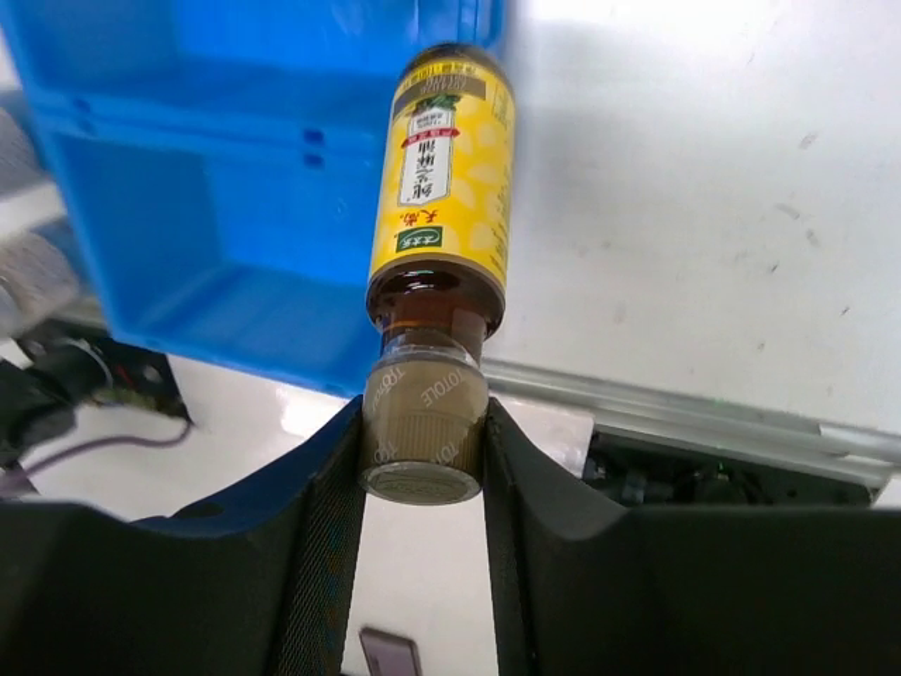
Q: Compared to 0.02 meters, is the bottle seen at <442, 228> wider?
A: yes
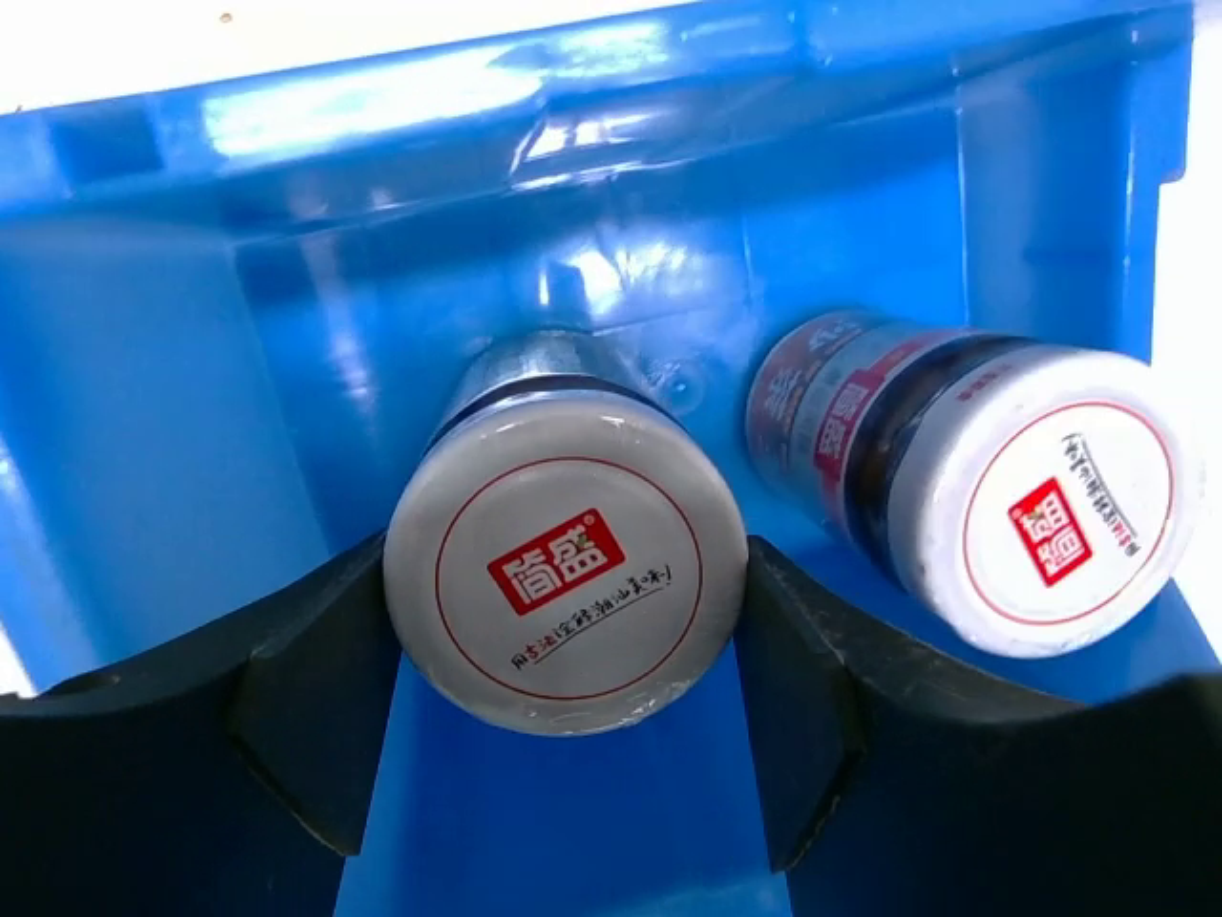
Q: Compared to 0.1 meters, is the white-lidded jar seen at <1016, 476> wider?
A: no
